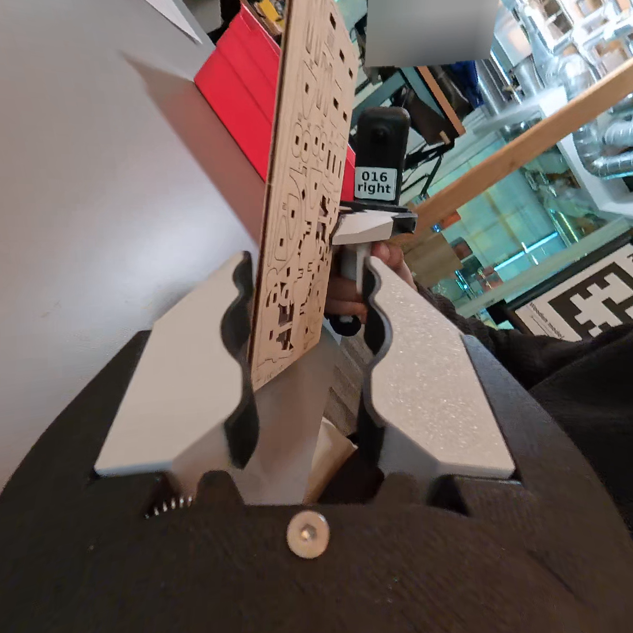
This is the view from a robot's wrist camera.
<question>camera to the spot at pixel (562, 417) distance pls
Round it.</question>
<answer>30 centimeters</answer>
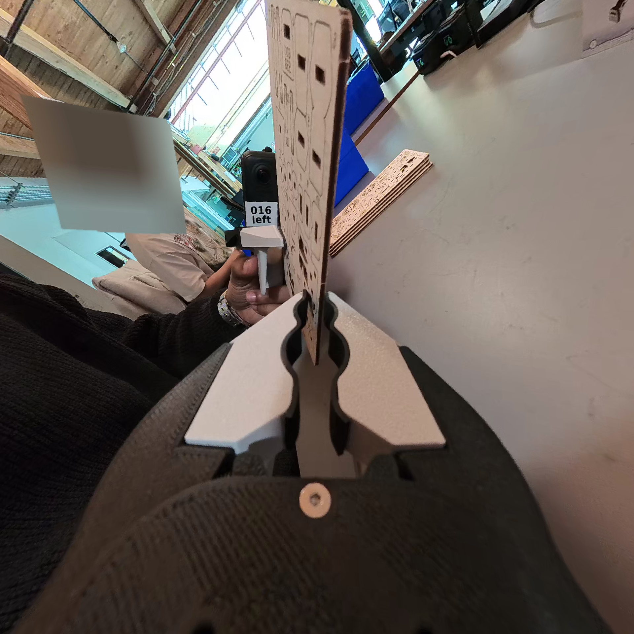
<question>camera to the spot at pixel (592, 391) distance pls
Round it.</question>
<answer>10 centimeters</answer>
